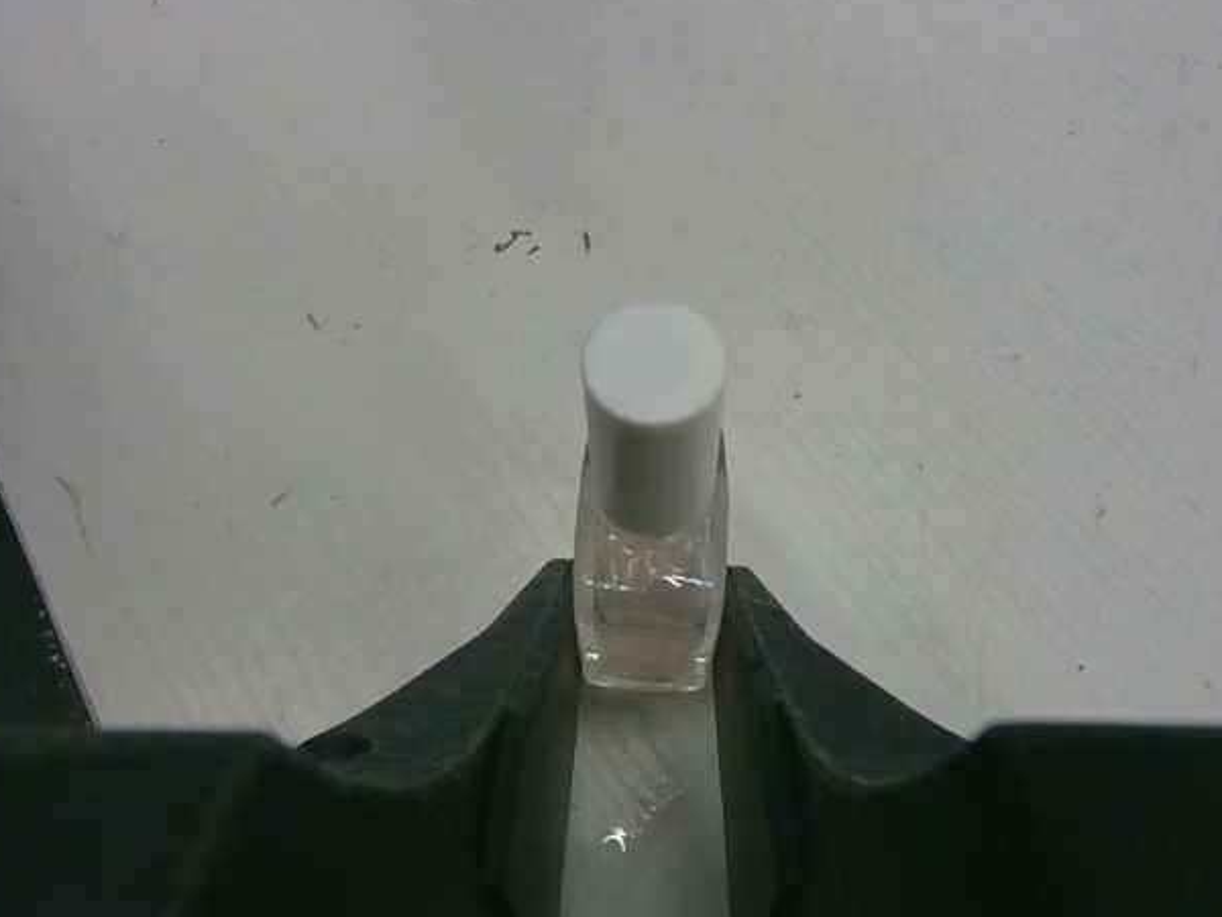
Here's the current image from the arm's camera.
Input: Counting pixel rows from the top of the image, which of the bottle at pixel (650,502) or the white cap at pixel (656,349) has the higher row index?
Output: The bottle
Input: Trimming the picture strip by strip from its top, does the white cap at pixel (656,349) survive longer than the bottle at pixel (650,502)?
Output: No
